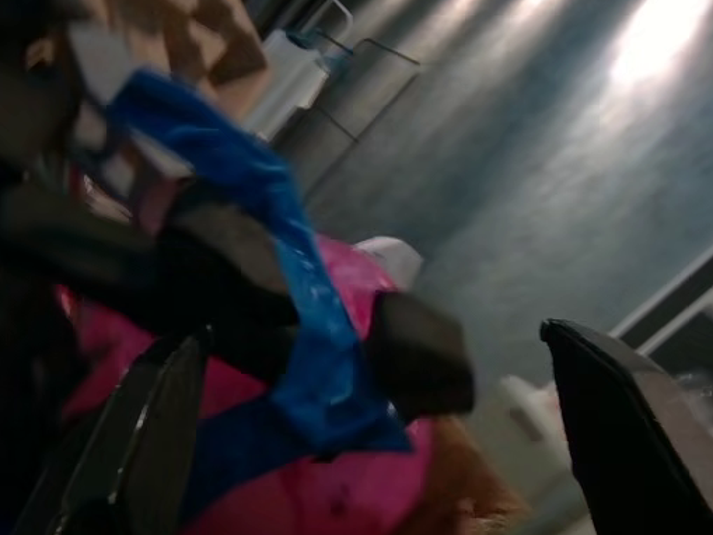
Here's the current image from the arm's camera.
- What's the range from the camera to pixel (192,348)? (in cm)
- 10.5 cm
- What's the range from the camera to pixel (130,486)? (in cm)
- 7.0 cm
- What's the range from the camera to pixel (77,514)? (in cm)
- 6.5 cm
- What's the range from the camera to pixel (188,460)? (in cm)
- 9.8 cm
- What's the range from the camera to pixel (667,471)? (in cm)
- 7.3 cm
